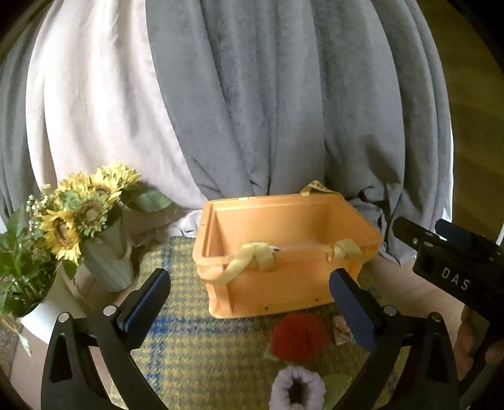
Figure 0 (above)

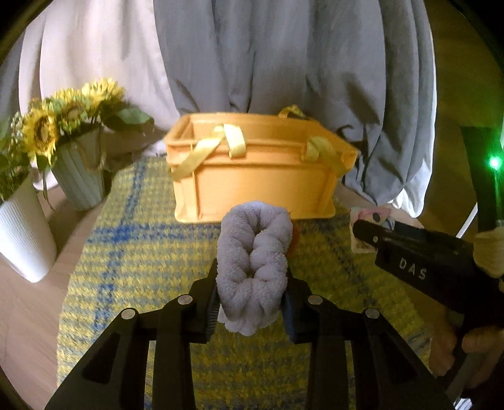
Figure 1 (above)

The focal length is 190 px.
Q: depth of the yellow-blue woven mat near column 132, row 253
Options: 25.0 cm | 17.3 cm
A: 25.0 cm
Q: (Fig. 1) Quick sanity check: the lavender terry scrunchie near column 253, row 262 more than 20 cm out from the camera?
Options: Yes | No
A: No
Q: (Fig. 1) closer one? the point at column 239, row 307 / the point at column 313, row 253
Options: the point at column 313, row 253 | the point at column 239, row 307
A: the point at column 239, row 307
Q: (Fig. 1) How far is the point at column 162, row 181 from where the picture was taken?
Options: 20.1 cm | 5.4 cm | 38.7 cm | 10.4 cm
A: 38.7 cm
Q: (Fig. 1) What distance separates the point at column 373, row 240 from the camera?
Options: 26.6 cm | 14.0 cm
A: 14.0 cm
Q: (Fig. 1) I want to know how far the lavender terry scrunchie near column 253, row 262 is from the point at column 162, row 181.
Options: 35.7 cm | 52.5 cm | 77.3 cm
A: 35.7 cm
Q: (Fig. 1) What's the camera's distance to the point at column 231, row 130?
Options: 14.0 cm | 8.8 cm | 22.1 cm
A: 22.1 cm
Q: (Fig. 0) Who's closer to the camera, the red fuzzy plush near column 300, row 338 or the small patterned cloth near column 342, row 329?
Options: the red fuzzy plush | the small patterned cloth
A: the red fuzzy plush
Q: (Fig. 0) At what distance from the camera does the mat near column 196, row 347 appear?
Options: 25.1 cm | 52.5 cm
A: 25.1 cm
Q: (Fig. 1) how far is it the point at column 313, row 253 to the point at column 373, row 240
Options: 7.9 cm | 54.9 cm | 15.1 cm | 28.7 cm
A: 15.1 cm
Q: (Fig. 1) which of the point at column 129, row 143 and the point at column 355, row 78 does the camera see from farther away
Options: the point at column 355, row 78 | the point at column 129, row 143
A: the point at column 129, row 143
